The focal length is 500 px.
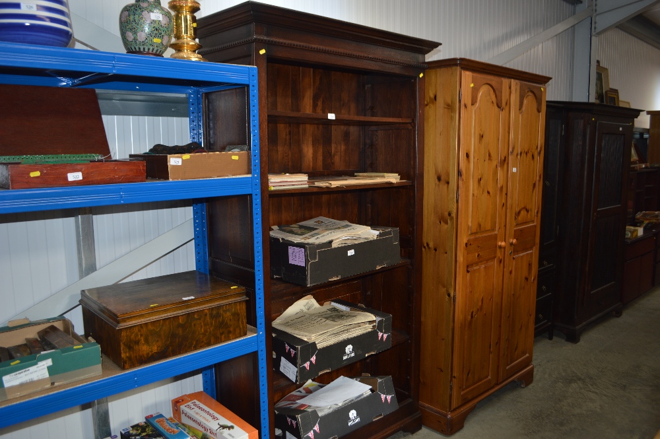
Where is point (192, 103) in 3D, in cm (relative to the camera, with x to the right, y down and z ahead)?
(-58, -49, 211)

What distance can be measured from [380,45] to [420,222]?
920 millimetres

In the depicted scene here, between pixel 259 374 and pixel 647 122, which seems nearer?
pixel 259 374

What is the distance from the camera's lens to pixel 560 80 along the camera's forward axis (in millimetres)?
5172

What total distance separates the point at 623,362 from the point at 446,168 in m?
2.35

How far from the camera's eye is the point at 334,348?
217 cm

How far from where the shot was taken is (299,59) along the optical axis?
196 centimetres

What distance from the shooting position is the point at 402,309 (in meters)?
2.71

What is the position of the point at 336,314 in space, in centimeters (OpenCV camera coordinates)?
(3, 46, 243)

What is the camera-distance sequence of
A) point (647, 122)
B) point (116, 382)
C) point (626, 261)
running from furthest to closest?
point (647, 122) → point (626, 261) → point (116, 382)

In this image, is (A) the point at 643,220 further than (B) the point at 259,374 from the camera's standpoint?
Yes

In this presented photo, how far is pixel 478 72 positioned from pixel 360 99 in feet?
2.06

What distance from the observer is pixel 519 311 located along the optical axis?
3189 mm

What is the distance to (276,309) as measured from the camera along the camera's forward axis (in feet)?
8.07

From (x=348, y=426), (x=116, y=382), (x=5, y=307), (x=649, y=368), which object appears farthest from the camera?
(x=649, y=368)

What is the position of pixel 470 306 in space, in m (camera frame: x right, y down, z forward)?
(0.77, 0.48, 2.74)

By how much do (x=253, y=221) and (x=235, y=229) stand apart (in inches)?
6.5

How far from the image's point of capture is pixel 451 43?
3.62 metres

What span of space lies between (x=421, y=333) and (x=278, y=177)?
1309 mm

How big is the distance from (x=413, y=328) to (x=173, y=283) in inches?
52.0

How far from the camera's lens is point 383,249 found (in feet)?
7.75

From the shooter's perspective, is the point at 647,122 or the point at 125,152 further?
the point at 647,122

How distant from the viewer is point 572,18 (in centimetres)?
500
